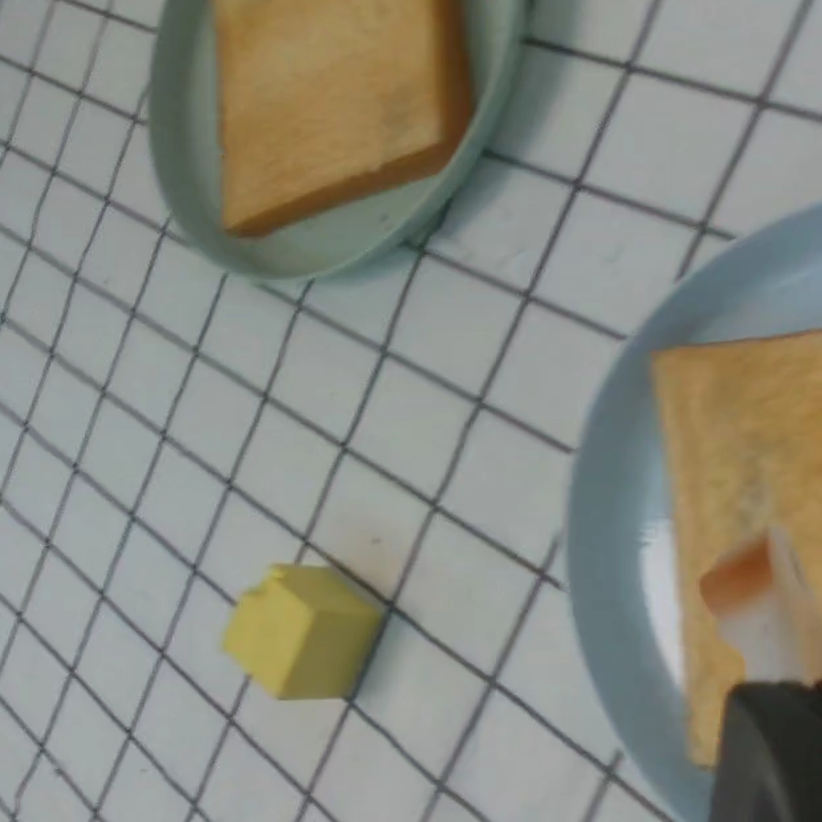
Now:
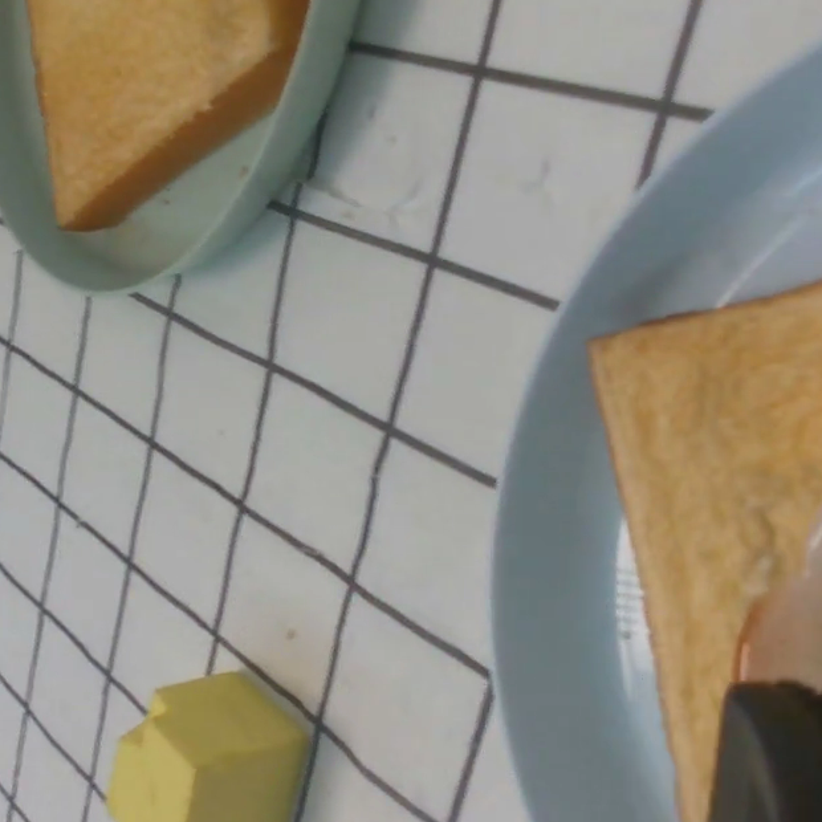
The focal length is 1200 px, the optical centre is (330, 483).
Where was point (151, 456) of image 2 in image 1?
[264, 407]
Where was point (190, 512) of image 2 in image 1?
[295, 449]
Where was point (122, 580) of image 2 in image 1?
[220, 496]
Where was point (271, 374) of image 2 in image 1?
[384, 357]
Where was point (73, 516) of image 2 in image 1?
[177, 446]
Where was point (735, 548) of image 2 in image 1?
[733, 479]
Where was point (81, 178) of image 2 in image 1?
[250, 198]
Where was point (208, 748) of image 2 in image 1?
[317, 605]
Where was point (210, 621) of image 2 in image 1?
[301, 529]
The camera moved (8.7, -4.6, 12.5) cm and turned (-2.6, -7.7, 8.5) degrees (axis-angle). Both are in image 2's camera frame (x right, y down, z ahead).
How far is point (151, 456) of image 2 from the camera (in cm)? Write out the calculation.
Match in image 1: (264, 407)
Lens distortion: small
Without the rotation = (264, 407) rotated by (2.6, 7.7, -8.5) degrees = (410, 351)
Parallax in x = 410 − 151 = 259 px
Pixels from centre = 410 − 330 = 80 px
Depth = (focal length × move right − pixels from centre × move ahead) / parallax = (1200 × 8.7 − 80 × 12.5) / 259 = (10440 − 1000) / 259 = 9440 / 259 = 36.4 cm
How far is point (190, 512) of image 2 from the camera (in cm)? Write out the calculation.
Match in image 1: (295, 449)
Lens distortion: small
Without the rotation = (295, 449) rotated by (2.6, 7.7, -8.5) degrees = (448, 388)
Parallax in x = 448 − 190 = 258 px
Pixels from centre = 448 − 330 = 118 px
Depth = (focal length × move right − pixels from centre × move ahead) / parallax = (1200 × 8.7 − 118 × 12.5) / 258 = (10440 − 1475) / 258 = 8965 / 258 = 34.7 cm
